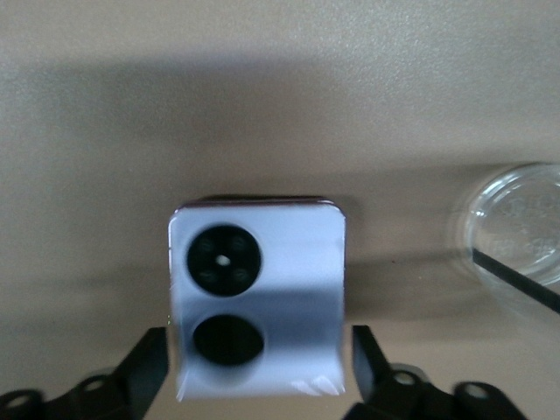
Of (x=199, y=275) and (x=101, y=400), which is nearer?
(x=101, y=400)

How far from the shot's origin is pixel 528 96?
139 mm

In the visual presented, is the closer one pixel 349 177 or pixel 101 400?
pixel 101 400

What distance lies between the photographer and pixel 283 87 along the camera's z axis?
5.51 inches

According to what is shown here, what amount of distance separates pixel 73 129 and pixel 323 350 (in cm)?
14.9

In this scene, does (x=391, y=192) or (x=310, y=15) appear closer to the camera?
(x=310, y=15)

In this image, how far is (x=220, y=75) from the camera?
13.8cm

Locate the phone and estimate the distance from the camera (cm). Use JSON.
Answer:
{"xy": [257, 297], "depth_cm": 14.7}

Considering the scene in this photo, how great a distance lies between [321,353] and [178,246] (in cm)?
8.0

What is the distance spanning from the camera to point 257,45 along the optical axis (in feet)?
0.44

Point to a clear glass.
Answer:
(525, 232)

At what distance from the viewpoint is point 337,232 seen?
5.68 inches

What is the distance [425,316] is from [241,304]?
0.10 m

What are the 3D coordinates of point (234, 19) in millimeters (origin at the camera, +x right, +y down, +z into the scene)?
(-18, -75, 131)

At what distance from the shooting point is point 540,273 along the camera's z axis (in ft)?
0.55

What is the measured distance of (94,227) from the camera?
6.46 inches

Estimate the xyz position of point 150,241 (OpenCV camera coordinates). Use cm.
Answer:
(-6.5, 1.5, 16.7)

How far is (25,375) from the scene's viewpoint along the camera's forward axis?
20.0 centimetres

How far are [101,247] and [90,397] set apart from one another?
0.09 m
